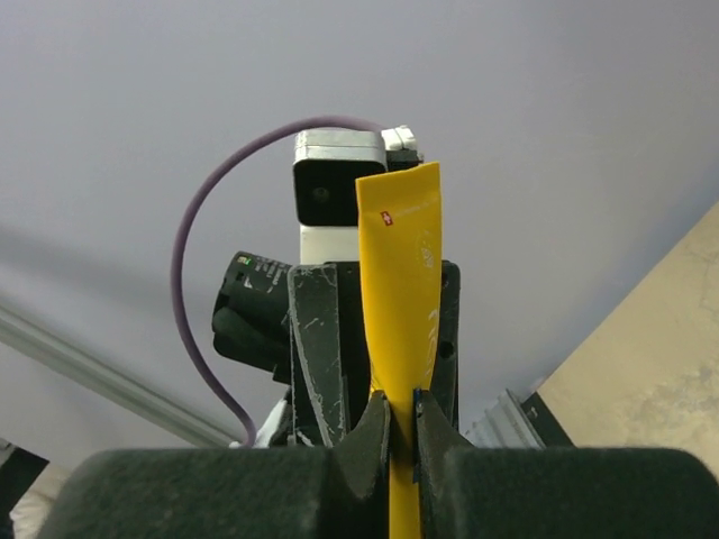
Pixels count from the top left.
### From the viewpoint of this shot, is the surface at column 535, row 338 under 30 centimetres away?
No.

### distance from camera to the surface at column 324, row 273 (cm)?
22.1 centimetres.

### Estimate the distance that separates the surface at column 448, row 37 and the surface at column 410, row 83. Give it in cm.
7.0 centimetres.

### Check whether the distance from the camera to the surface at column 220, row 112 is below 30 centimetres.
No.

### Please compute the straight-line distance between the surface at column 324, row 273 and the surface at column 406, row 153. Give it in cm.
6.8 centimetres.

